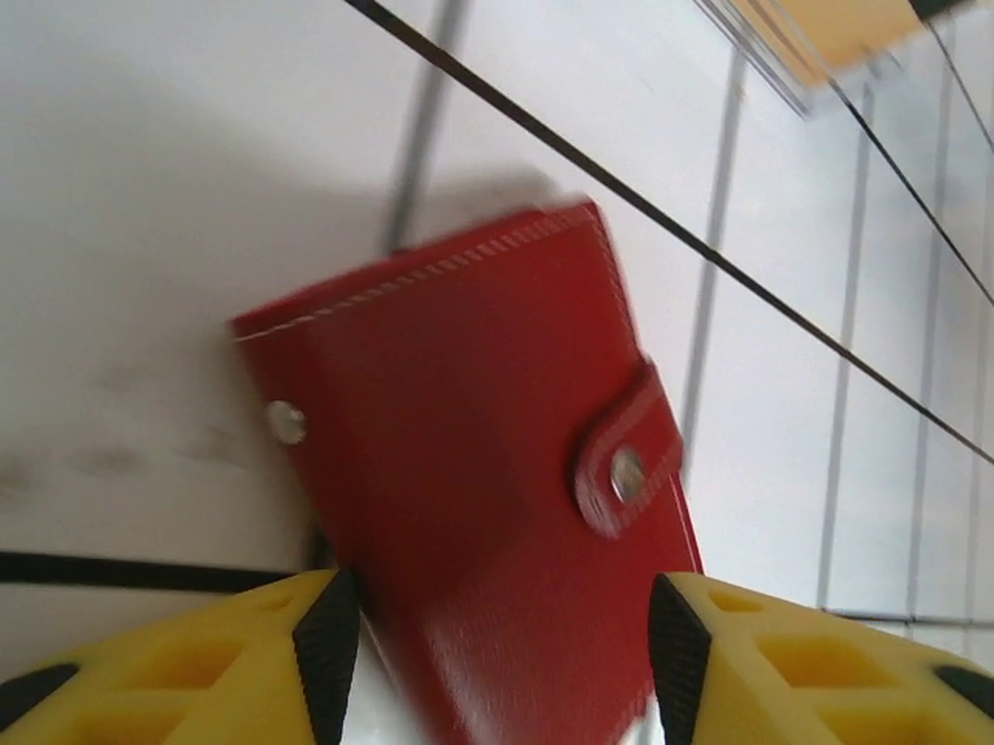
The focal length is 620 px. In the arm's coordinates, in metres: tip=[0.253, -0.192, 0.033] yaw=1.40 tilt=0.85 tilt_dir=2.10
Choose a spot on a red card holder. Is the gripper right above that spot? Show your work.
Red card holder: at (468, 407)
Where the gripper would land: (461, 584)
Gap right in the image ≈ 0.000 m
Gap up in the image ≈ 0.029 m
Image right, in the arm's axes = (cos(yaw), sin(yaw)) = (cos(1.40), sin(1.40)) = (0.170, 0.985)
Image up, in the arm's axes = (-sin(yaw), cos(yaw)) = (-0.985, 0.170)
Move = gap right · image right + gap up · image up = 0.000 · (0.170, 0.985) + 0.029 · (-0.985, 0.170) = (-0.029, 0.005) m
Goal = tip + move = (0.253, -0.192) + (-0.029, 0.005) = (0.224, -0.187) m
Length of the move = √((-0.029)² + 0.005²) = 0.029 m
Lined up (within 0.02 m)? 0.029 ≥ 0.02, so no
